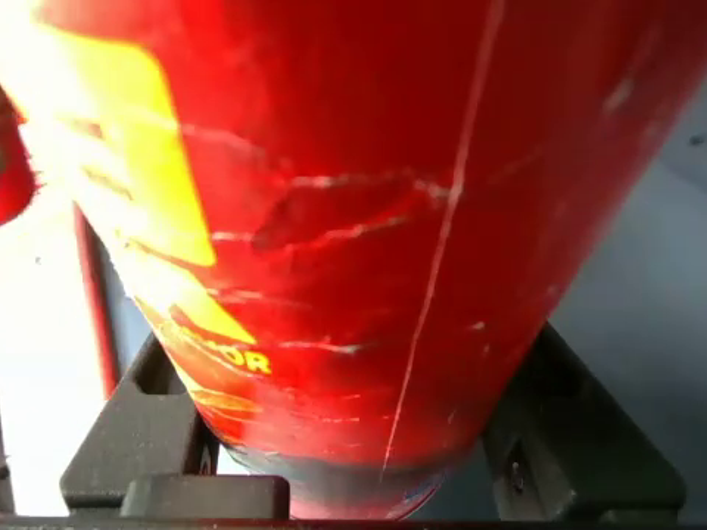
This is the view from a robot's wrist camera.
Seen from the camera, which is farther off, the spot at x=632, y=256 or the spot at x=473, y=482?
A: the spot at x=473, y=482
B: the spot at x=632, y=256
B
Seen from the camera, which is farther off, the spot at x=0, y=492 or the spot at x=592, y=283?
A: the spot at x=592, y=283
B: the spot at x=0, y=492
B
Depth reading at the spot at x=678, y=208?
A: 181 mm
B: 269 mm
B
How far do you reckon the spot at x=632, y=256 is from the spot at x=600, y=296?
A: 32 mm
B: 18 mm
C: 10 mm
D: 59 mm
A
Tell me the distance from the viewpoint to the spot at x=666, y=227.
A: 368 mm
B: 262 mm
B
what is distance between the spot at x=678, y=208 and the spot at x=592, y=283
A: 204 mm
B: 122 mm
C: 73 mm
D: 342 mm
C
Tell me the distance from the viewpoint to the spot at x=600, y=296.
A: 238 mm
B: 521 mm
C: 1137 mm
A
